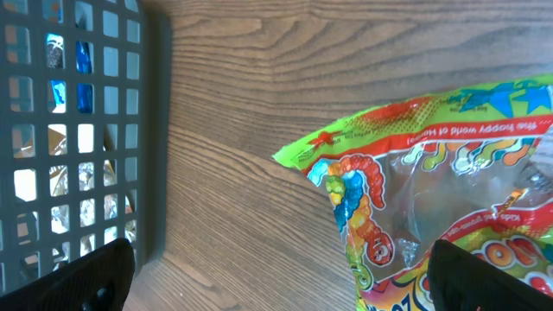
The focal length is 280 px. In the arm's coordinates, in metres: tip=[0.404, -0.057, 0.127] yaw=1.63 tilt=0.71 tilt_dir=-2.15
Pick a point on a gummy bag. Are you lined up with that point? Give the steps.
Gummy bag: pixel (429, 165)
Where the gripper would land, going straight down: (342, 217)
Offset right in the picture ≈ 0.037 m
Offset up in the picture ≈ 0.028 m
Picture right, in the arm's axes = (cos(yaw), sin(yaw)) = (cos(1.63), sin(1.63)) = (-0.059, 0.998)
Picture up, in the arm's axes = (-sin(yaw), cos(yaw)) = (-0.998, -0.059)
Move = offset right · picture right + offset up · picture up = 0.037 · (-0.059, 0.998) + 0.028 · (-0.998, -0.059) = (-0.030, 0.035) m
New position = tip + move = (0.404, -0.057) + (-0.030, 0.035) = (0.374, -0.022) m
Length of the move = √((-0.030)² + 0.035²) = 0.046 m
Lined up (within 0.02 m)? 0.046 ≥ 0.02, so no
